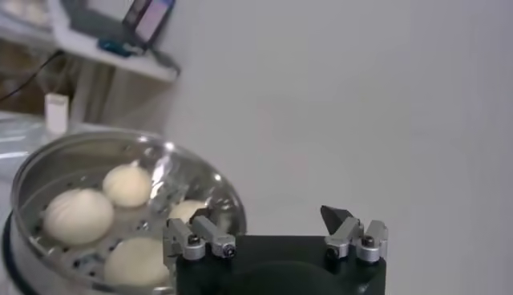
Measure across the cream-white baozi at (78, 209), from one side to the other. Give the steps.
Real span ~ 6.8 cm
Edge pixels: (78, 189), (78, 244)
Span in pixels = 244 - 189 = 55 px
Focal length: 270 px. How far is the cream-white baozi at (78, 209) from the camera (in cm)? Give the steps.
Distance from the camera = focal length * real span / span in pixels = 270 * 6.8 / 55 = 33.4 cm
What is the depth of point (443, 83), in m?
0.383
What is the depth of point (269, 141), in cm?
61.8
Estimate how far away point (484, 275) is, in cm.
33.6
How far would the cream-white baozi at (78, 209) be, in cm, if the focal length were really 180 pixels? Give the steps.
Distance from the camera = focal length * real span / span in pixels = 180 * 6.8 / 55 = 22.3 cm
